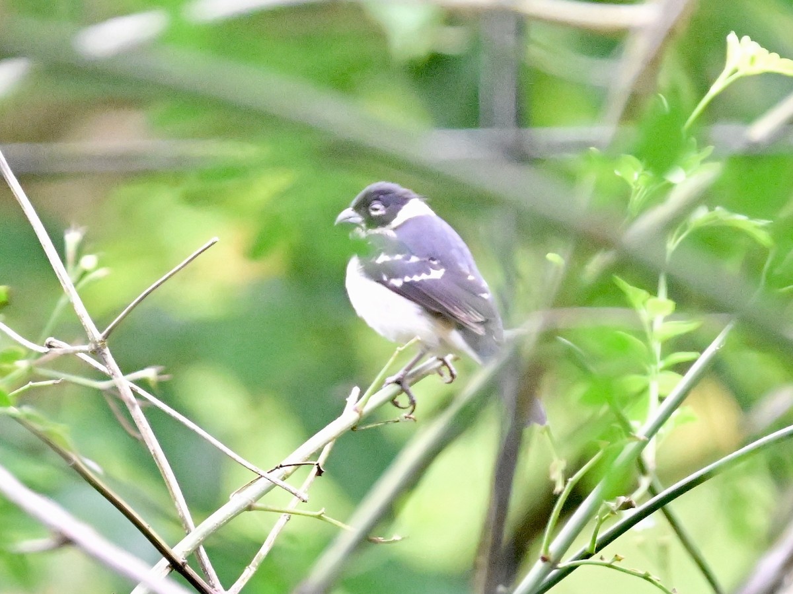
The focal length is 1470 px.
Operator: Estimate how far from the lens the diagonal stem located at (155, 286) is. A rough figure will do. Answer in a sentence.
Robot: The range from the camera to the diagonal stem located at (155, 286) is 0.61 meters.
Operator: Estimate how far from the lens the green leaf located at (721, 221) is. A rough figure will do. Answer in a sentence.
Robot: The range from the camera to the green leaf located at (721, 221) is 0.54 meters.
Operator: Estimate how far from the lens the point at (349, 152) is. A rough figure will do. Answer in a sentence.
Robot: The range from the camera to the point at (349, 152) is 0.46 meters.
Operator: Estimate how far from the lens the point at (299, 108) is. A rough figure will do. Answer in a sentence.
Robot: The range from the camera to the point at (299, 108) is 0.46 meters.
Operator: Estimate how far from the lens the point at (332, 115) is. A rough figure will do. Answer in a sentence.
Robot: The range from the camera to the point at (332, 115) is 0.46 meters.
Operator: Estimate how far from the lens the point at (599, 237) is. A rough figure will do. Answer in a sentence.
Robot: The range from the camera to the point at (599, 237) is 0.46 meters.
